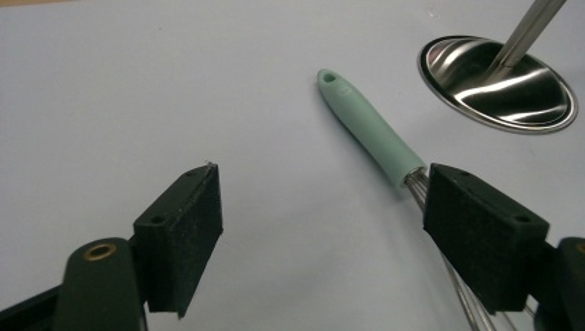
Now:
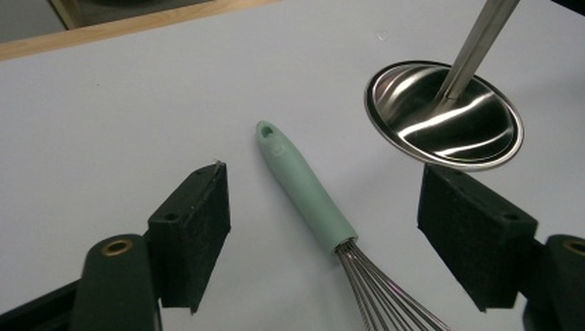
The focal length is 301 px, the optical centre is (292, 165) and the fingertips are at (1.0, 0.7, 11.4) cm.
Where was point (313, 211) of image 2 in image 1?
[380, 145]
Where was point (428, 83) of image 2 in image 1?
[483, 51]
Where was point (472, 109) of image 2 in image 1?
[529, 80]
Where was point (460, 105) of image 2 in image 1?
[516, 74]
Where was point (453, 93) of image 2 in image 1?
[509, 60]
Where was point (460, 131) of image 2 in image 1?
[517, 98]
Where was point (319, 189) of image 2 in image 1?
[384, 126]
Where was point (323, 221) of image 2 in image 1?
[390, 153]
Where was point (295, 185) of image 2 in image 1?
[361, 122]
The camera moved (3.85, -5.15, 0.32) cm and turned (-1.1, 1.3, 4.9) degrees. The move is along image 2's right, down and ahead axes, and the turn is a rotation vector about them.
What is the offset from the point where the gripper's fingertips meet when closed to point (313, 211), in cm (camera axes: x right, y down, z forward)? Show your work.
Same point in image 1: (380, 145)
Lens distortion: small
Corrected for the turn = (380, 145) rotated by (1.1, -1.3, -4.9) degrees = (371, 132)
Shift in y = 132 - 211 = -79 px
Pixels from centre = 132 - 165 = -33 px
Depth = (focal length · move down - pixels from centre · move ahead) / shift = (301 · (-5.15) - (-33) · 0.32) / (-79) = (-1550.15 - (-10.56)) / (-79) = -1539.59 / (-79) = 19.5 cm
Right of the camera = (x - centre x) · depth / focal length = (313 - 292) · 19.5 / 301 = 1.4 cm
Down from the camera = (y - centre y) · depth / focal length = (211 - 165) · 19.5 / 301 = 3.0 cm
From the fingertips = (right, down, depth) - fingertips = (1.4, 3.0, 19.5) - (1.0, 0.7, 11.4) = (0.4, 2.3, 8.1) cm
Between the fingers? no
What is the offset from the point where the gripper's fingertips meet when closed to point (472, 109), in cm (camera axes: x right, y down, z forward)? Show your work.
Same point in image 1: (529, 80)
Lens distortion: small
Corrected for the turn = (529, 80) rotated by (1.1, -1.3, -4.9) degrees = (511, 56)
Shift in y = 56 - 109 = -53 px
Pixels from centre = 56 - 165 = -109 px
Depth = (focal length · move down - pixels from centre · move ahead) / shift = (301 · (-5.15) - (-109) · 0.32) / (-53) = (-1550.15 - (-34.88)) / (-53) = -1515.27 / (-53) = 28.6 cm
Right of the camera = (x - centre x) · depth / focal length = (472 - 292) · 28.6 / 301 = 17.1 cm
Down from the camera = (y - centre y) · depth / focal length = (109 - 165) · 28.6 / 301 = -5.3 cm
From the fingertips = (right, down, depth) - fingertips = (17.1, -5.3, 28.6) - (1.0, 0.7, 11.4) = (16.1, -6.0, 17.2) cm
Between the fingers? no
